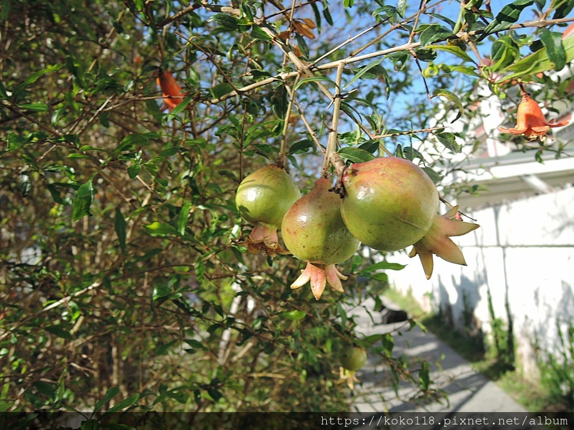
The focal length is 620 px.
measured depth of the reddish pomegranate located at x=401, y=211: 290 mm
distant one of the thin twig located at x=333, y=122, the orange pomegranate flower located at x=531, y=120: the orange pomegranate flower
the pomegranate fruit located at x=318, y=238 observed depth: 317 mm
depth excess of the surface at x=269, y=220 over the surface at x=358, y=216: 87 mm
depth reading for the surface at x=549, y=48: 296 mm
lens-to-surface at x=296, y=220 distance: 322 mm
